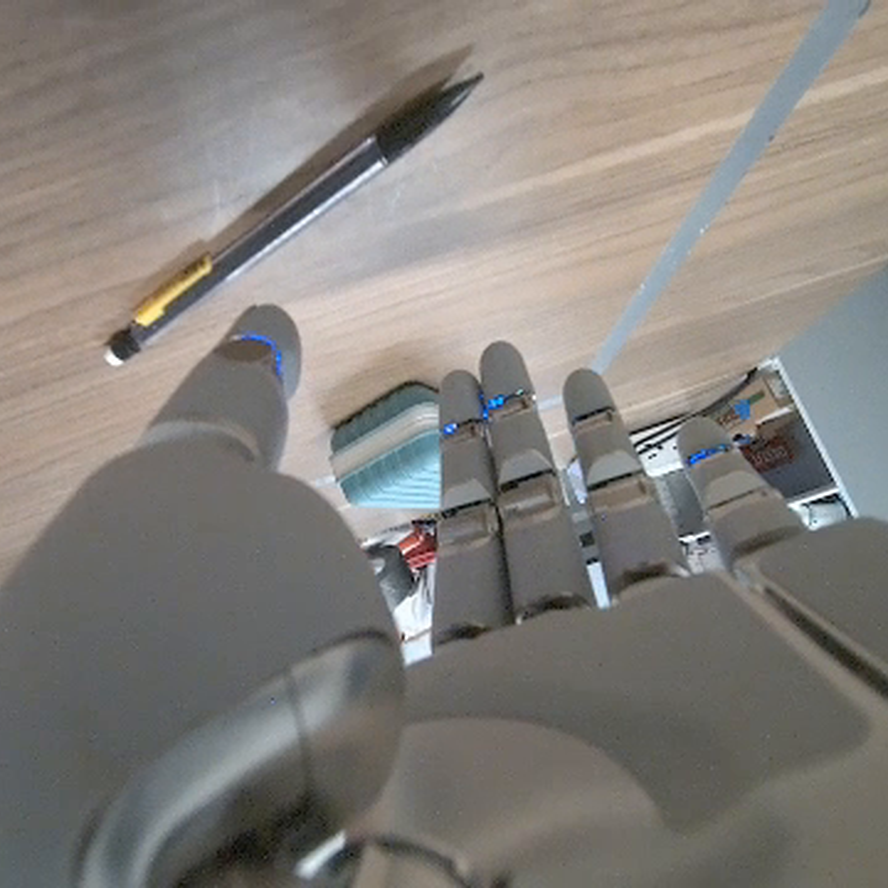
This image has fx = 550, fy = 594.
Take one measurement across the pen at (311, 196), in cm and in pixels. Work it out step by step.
Actual size ~ 14.2 cm
Opposite edges: (107, 349), (473, 76)
Size in pixels = sqrt((473 - 107)**2 + (349 - 76)**2) = 457 px
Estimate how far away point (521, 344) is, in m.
0.31
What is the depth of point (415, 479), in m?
0.31
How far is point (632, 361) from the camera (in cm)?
39.7
